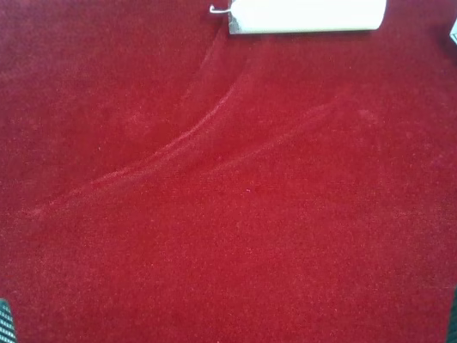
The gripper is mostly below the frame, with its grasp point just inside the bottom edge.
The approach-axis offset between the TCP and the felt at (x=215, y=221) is 28 cm.
